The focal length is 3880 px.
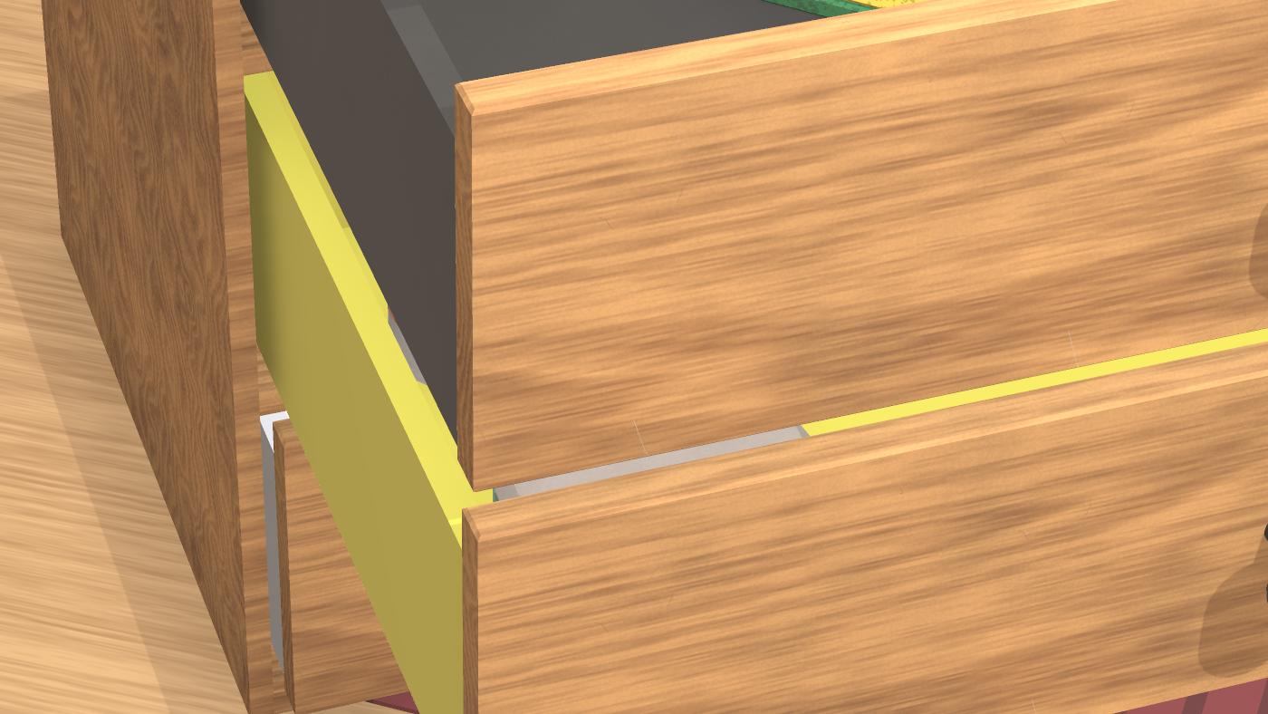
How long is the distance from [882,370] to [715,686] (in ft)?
0.304

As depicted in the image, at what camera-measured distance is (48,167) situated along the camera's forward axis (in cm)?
136.1

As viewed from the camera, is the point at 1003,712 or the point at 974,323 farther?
the point at 1003,712

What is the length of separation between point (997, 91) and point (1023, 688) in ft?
0.596

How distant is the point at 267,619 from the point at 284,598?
0.50 inches

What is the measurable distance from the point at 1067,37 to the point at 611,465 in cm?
20.5

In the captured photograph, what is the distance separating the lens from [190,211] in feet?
3.534

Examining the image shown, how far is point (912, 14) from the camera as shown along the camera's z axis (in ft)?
2.730

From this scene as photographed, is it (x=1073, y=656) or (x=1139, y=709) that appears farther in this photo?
(x=1139, y=709)

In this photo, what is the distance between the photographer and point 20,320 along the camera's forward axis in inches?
50.88

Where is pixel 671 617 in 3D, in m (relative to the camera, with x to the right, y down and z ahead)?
(0.009, 0.061, 0.903)

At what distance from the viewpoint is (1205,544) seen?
950 millimetres

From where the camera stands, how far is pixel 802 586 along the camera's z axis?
911 mm

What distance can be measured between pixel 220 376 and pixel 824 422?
0.554ft

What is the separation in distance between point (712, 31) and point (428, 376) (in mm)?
162

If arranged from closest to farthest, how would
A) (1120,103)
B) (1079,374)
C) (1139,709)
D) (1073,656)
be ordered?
1. (1120,103)
2. (1073,656)
3. (1079,374)
4. (1139,709)

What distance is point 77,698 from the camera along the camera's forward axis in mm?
1150

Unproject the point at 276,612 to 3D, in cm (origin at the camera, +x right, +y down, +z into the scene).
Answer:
(-10.5, 7.5, 114.1)

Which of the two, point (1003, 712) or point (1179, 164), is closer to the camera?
point (1179, 164)

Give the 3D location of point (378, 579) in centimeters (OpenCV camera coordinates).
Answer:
(-6.5, 5.7, 99.1)

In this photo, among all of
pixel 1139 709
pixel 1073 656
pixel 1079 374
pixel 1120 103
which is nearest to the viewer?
pixel 1120 103

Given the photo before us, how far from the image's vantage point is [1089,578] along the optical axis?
0.943 meters

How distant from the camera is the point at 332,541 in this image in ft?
3.597
